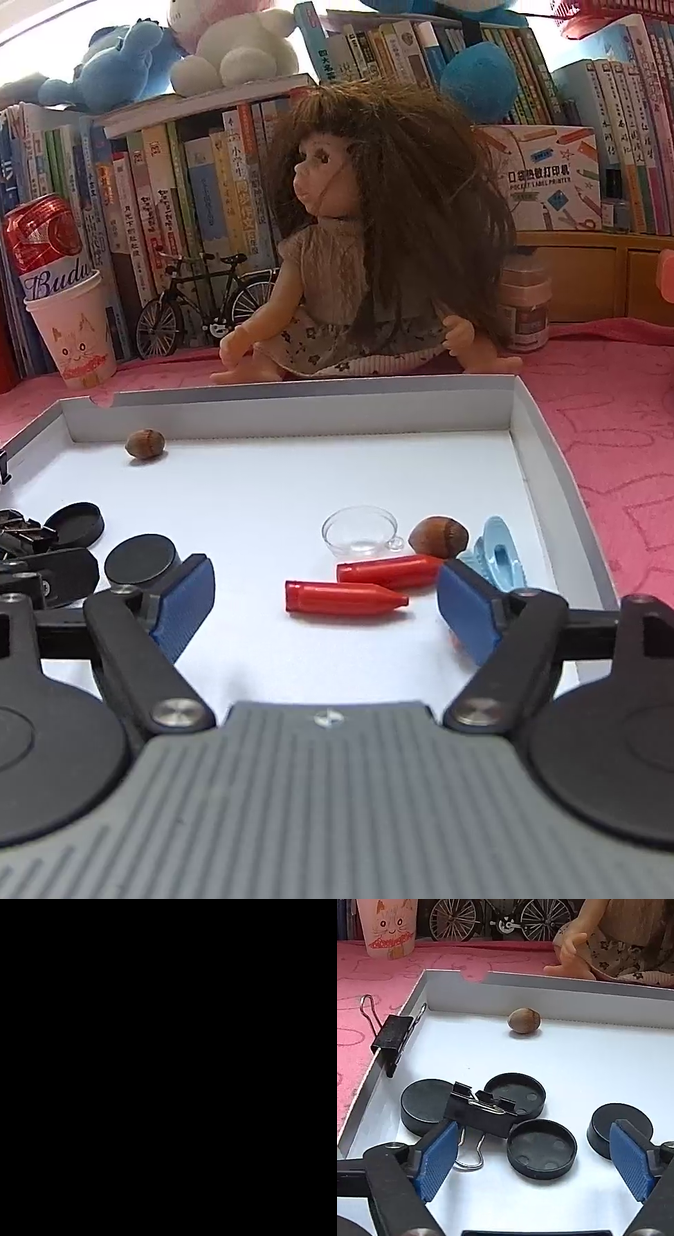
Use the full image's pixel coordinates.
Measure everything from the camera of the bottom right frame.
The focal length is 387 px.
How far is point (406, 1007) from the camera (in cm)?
23.2
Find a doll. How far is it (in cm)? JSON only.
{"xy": [648, 899], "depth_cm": 35.9}
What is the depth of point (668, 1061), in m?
0.266
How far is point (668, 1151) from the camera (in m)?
0.097
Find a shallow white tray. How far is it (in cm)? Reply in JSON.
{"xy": [643, 1064], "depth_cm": 26.1}
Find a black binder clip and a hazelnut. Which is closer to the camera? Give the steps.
Black binder clip: pixel (480, 1108), depth: about 17.5 cm
Hazelnut: pixel (524, 1021), depth: about 27.1 cm
Depths: 17.5 < 27.1
Closer to the camera: black binder clip
